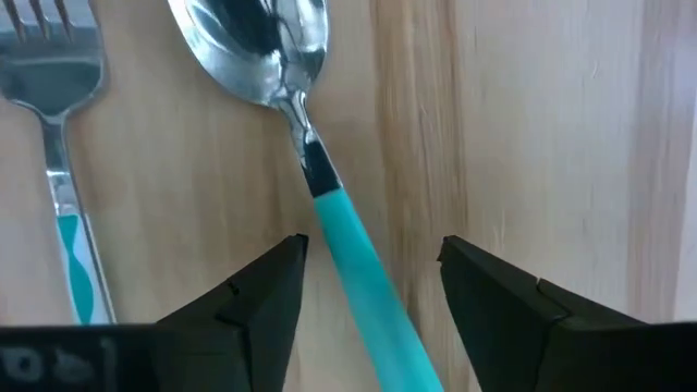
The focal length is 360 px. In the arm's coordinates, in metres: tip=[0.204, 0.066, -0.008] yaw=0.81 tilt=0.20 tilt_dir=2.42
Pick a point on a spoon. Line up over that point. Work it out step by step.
Spoon: pixel (295, 99)
Where the gripper would land: (379, 254)
Error right in the image ≈ -0.025 m
Error up in the image ≈ 0.047 m
Image right, in the arm's axes = (cos(yaw), sin(yaw)) = (cos(0.81), sin(0.81)) = (0.689, 0.724)
Image up, in the arm's axes = (-sin(yaw), cos(yaw)) = (-0.724, 0.689)
Move = error right × image right + error up × image up = -0.025 × (0.689, 0.724) + 0.047 × (-0.724, 0.689) = (-0.051, 0.014) m
Goal = tip + move = (0.204, 0.066) + (-0.051, 0.014) = (0.153, 0.080) m
Distance to move = √((-0.051)² + 0.014²) = 0.053 m
Lined up before moving (within 0.02 m)? 0.053 ≥ 0.02, so no
